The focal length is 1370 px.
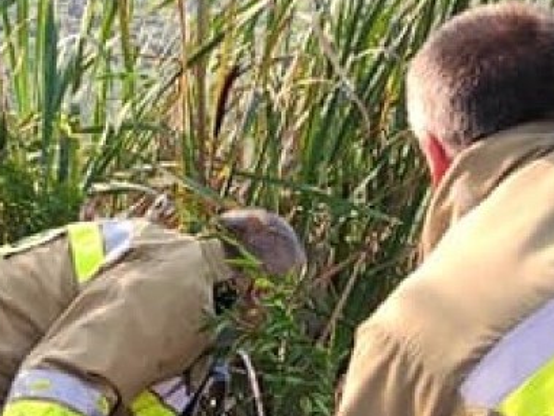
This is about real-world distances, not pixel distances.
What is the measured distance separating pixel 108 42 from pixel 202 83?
38cm

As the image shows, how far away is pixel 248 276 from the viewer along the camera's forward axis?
8.57ft

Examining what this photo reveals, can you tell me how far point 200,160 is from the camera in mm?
3160

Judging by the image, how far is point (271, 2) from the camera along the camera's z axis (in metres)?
3.07

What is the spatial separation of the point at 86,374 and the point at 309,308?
0.57 metres

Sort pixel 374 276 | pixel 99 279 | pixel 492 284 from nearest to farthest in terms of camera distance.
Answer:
pixel 492 284
pixel 99 279
pixel 374 276

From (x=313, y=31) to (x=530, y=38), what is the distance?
130 centimetres

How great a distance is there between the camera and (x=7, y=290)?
2579mm

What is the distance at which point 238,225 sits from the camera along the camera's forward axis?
107 inches

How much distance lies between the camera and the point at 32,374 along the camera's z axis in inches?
92.9

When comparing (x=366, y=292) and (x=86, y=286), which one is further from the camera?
(x=366, y=292)

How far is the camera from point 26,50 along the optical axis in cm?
339

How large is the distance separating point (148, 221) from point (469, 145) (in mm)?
1060

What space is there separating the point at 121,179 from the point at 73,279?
1.99 feet

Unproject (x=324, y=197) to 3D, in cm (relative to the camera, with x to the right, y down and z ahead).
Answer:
(10, -2, 280)

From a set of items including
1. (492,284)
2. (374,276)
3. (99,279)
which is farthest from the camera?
(374,276)

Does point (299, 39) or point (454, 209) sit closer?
point (454, 209)

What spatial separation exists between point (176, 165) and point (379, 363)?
1583 millimetres

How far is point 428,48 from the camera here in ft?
6.39

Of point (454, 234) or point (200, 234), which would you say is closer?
point (454, 234)

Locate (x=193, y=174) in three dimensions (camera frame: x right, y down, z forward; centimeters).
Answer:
(-19, -8, 314)

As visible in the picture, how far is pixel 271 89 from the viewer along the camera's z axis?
3178mm

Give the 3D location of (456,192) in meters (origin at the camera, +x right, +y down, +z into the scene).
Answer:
(0.23, -0.02, 1.81)
